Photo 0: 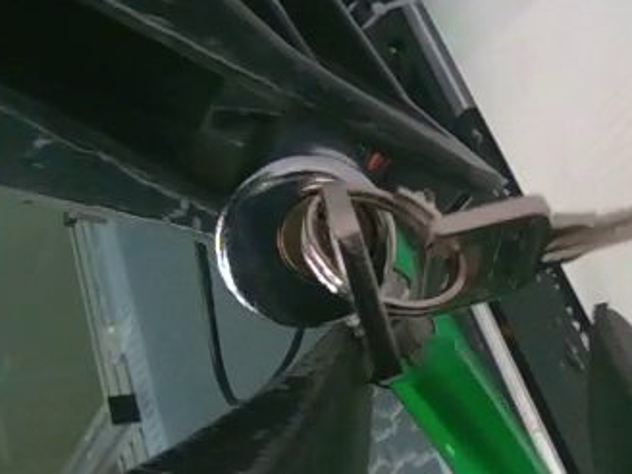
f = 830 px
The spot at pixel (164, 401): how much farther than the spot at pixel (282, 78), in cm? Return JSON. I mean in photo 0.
{"value_cm": 64.2}

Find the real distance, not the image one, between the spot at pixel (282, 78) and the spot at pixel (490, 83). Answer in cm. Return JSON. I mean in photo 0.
{"value_cm": 31.7}

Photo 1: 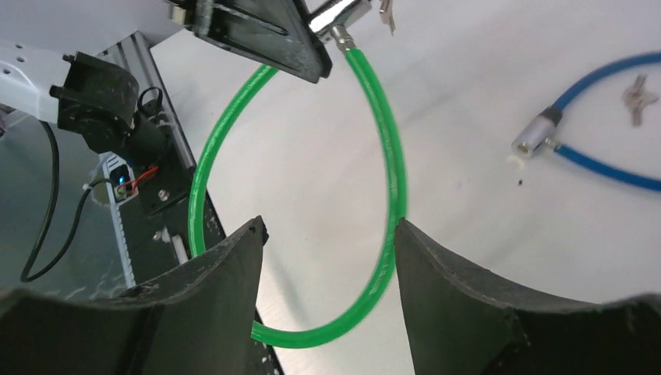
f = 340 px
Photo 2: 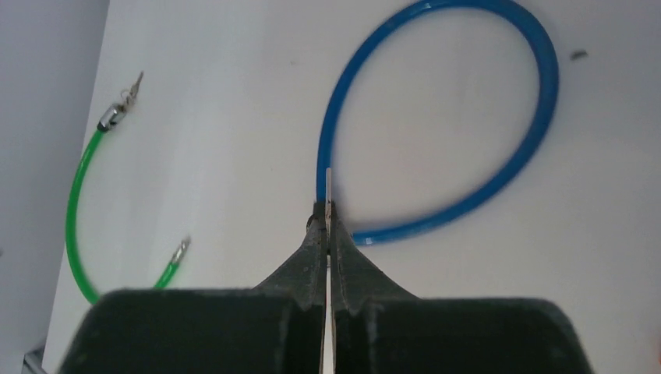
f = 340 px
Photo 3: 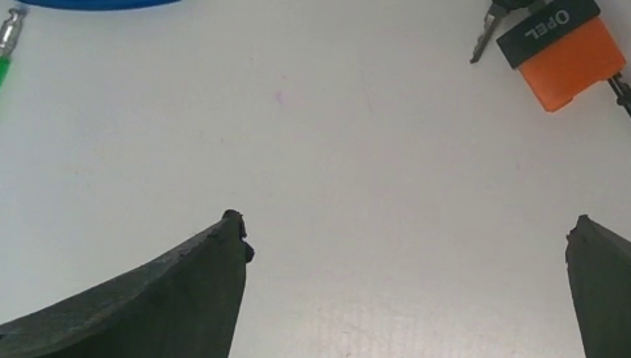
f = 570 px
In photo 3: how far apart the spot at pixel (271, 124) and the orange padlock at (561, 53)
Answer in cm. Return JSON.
{"value_cm": 16.3}

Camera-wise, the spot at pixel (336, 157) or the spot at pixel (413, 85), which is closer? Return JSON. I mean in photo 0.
{"value": "spot at pixel (336, 157)"}

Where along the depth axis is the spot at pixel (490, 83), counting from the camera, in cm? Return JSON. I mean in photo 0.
{"value_cm": 43.5}

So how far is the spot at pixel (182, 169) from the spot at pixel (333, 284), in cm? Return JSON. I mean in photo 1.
{"value_cm": 26.3}

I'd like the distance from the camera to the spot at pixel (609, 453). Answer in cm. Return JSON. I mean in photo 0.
{"value_cm": 11.1}

